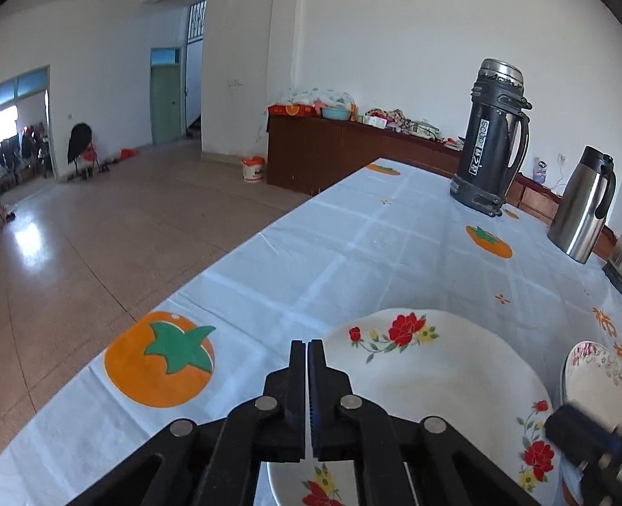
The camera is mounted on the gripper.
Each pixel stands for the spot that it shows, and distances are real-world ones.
Please compute the straight-line distance between the spot at (100, 287) and the spot at (401, 134). Reply in plain English.

About 2.42 m apart.

Compare the depth of the spot at (75, 242) and the spot at (450, 253). Which is farther? Reply in plain English.

The spot at (75, 242) is further away.

If I drew a straight line from the spot at (450, 253) to the spot at (75, 242), how long would it be? Reply in plain English.

They're about 2.53 m apart.

Is it the spot at (401, 134) or the spot at (148, 78) that's farther from the camera? Reply in plain English.

The more distant is the spot at (148, 78).

